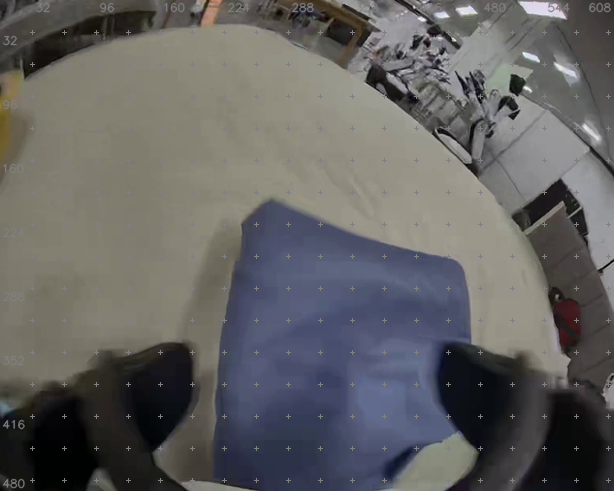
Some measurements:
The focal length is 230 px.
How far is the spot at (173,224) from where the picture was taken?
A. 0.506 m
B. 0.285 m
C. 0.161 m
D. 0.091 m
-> C
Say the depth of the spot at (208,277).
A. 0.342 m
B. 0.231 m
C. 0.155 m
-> C
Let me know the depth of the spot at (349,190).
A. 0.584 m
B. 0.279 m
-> B
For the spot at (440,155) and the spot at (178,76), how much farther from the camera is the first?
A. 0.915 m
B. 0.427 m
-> B
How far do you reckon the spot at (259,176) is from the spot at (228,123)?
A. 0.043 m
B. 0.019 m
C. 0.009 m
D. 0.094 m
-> D
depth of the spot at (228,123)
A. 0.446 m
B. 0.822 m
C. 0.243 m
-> C
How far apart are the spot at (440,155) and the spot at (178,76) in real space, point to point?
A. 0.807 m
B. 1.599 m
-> A
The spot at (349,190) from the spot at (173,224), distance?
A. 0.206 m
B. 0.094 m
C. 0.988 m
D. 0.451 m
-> A
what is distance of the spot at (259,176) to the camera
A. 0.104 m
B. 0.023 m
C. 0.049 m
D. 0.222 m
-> D
